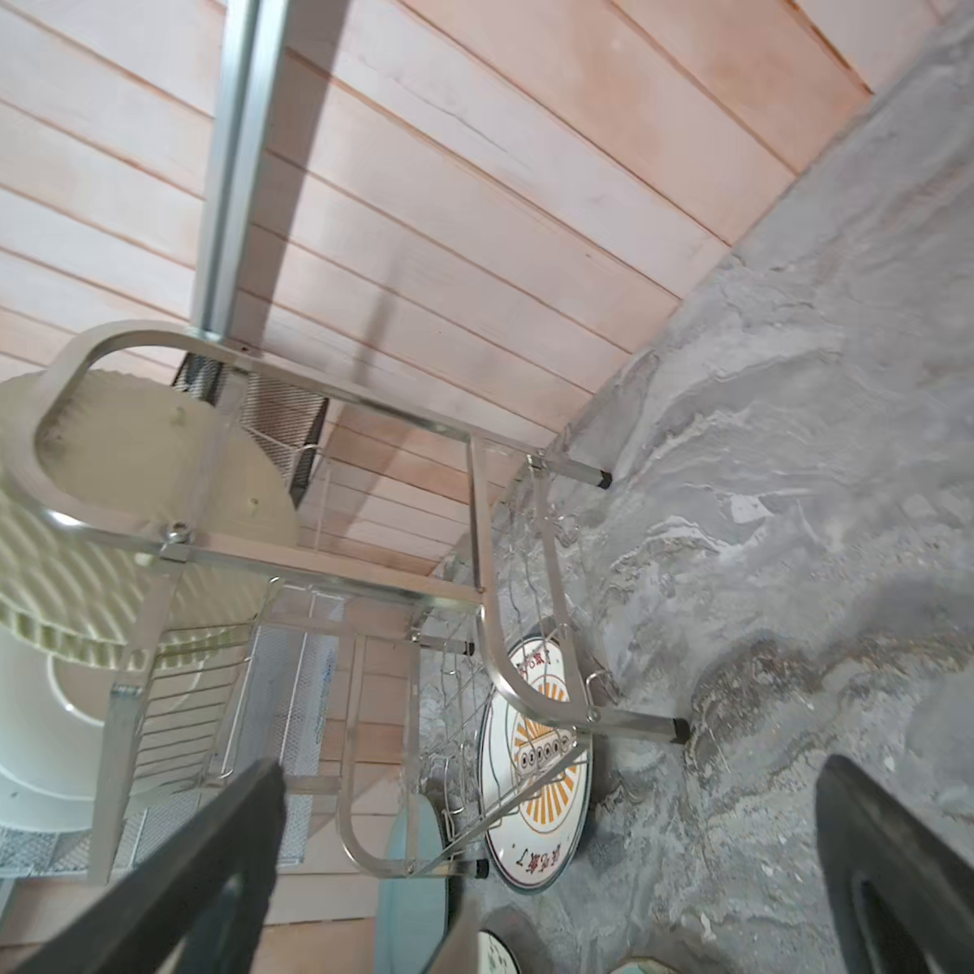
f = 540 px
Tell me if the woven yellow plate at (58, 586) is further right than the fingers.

no

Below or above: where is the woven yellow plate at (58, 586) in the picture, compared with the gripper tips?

above

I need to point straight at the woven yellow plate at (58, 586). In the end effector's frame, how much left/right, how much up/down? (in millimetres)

left: 243 and down: 74

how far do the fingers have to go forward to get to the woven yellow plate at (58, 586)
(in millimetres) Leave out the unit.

151

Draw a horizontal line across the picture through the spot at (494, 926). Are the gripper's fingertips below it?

no

